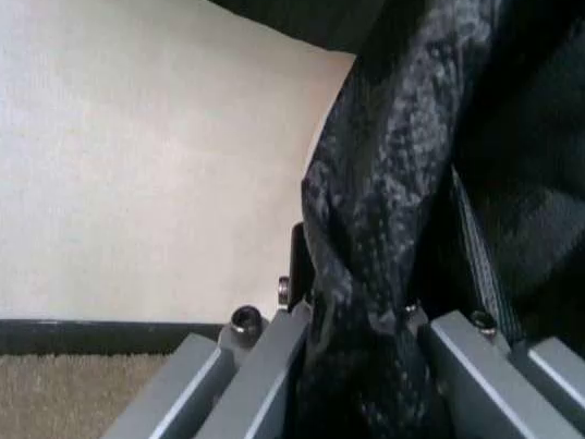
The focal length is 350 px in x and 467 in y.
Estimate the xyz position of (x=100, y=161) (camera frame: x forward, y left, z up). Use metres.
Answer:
(0.310, 0.166, 0.038)

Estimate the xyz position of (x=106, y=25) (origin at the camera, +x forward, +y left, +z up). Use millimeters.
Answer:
(244, 128, 100)

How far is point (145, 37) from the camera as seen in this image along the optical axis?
25.5 cm

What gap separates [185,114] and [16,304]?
10.59 inches

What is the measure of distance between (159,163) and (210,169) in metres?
0.05

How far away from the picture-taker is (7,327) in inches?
16.12

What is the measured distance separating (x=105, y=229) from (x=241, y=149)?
0.498 feet

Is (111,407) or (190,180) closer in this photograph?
(190,180)

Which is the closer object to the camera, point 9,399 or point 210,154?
point 210,154

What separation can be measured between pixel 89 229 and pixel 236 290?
188 millimetres

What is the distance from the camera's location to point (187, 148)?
322 mm

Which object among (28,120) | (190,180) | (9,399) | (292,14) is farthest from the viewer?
(9,399)

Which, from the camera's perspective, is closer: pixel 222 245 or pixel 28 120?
pixel 28 120

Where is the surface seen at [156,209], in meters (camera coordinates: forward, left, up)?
(0.360, 0.136, 0.007)

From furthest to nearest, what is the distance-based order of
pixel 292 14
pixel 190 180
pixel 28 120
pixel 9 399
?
1. pixel 9 399
2. pixel 190 180
3. pixel 28 120
4. pixel 292 14

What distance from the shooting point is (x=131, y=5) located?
0.24 meters

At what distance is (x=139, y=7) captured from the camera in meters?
0.24

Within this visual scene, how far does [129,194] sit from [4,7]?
14.3 cm

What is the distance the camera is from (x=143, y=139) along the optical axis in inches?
12.08

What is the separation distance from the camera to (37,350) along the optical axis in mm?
440

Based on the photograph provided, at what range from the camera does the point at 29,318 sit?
16.30 inches

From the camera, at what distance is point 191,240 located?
39.8 centimetres

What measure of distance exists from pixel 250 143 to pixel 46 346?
33.1 cm
